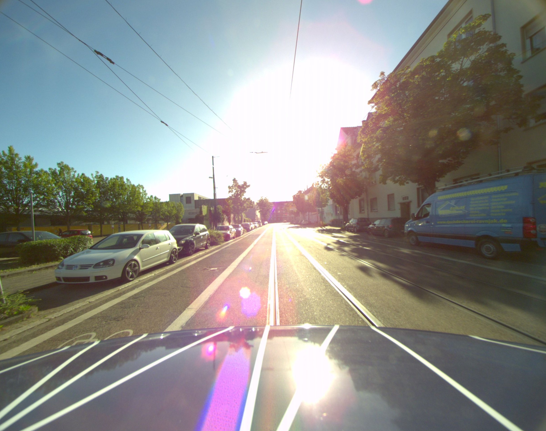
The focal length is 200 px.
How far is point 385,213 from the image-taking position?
22.1m

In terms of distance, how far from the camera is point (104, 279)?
5100 mm

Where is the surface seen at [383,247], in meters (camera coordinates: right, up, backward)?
(5.67, -1.64, -10.57)

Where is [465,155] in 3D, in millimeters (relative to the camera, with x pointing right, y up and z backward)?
(9779, 3005, -10752)

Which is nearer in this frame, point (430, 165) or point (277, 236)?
point (430, 165)

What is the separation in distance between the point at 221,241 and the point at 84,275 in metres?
10.7

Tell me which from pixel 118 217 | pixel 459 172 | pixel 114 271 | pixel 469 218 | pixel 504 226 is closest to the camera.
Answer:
pixel 114 271

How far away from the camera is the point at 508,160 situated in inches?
419

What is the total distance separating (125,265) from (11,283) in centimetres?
376

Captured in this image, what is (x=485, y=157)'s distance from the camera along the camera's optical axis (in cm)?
1176

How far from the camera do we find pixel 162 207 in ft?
156

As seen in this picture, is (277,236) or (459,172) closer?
(459,172)

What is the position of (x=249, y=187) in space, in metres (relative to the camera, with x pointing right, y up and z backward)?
(-3.54, 4.27, -31.01)

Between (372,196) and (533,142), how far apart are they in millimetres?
15444

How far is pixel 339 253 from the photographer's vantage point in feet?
29.8

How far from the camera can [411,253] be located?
8416 mm

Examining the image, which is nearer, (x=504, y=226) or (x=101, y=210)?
(x=504, y=226)

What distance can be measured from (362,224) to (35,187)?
3445 centimetres

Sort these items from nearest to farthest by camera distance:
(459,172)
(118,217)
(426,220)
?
(426,220) → (459,172) → (118,217)

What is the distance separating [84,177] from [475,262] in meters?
39.4

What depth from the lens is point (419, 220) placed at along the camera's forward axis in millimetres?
9987

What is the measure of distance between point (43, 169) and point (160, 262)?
26607mm

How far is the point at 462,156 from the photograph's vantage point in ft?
38.8
